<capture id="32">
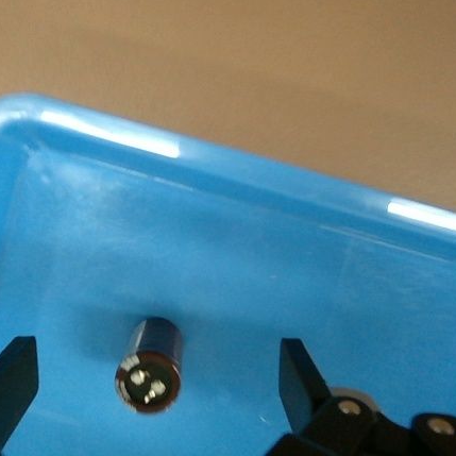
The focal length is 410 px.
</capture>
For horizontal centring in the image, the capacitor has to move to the right.
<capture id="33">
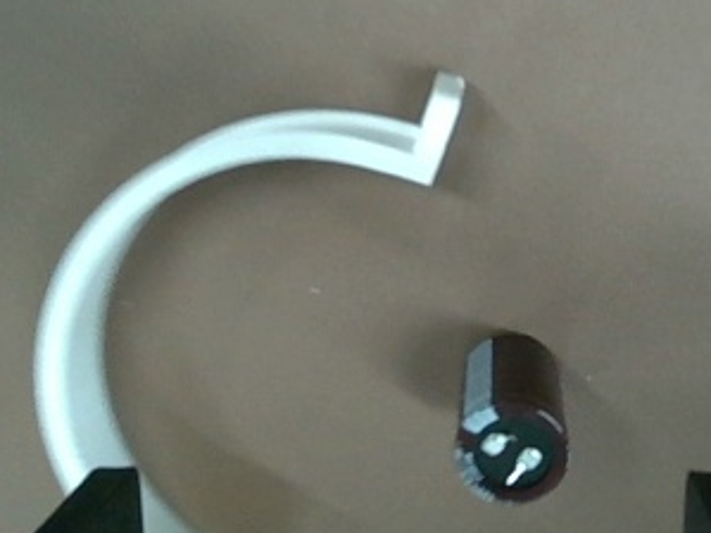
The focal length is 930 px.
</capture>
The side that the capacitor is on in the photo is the right.
